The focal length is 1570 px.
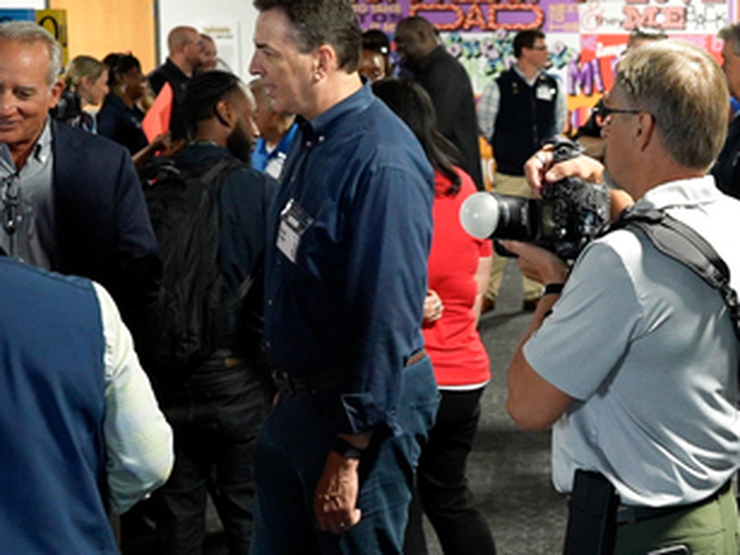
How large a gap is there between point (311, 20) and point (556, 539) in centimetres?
265

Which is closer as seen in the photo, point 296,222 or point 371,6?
point 296,222

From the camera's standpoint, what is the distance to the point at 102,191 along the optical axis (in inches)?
138

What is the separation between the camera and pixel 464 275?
3980 millimetres

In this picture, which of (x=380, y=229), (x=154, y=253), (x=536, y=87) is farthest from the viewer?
(x=536, y=87)

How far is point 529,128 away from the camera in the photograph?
10193mm

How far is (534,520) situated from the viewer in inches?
211

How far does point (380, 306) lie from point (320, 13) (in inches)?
22.0

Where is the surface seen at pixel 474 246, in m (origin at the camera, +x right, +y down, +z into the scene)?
(0.27, -0.08, 4.02)

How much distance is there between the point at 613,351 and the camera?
2.30m

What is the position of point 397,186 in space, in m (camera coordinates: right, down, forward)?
(0.05, -0.16, 2.85)

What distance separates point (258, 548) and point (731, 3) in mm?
10336

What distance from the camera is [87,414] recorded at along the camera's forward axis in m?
2.20

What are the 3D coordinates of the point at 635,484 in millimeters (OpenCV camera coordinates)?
(395, 310, 2326)

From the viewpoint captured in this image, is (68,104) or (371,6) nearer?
(68,104)

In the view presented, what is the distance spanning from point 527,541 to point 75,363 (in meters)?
3.17

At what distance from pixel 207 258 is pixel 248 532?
72cm

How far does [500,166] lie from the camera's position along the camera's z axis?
10311mm

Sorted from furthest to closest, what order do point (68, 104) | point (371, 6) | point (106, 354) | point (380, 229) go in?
point (371, 6), point (68, 104), point (380, 229), point (106, 354)

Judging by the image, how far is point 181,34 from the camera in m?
7.60

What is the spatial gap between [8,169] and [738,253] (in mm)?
1697

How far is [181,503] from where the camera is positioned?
12.6 feet

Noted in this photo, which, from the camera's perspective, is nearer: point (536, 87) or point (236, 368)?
point (236, 368)
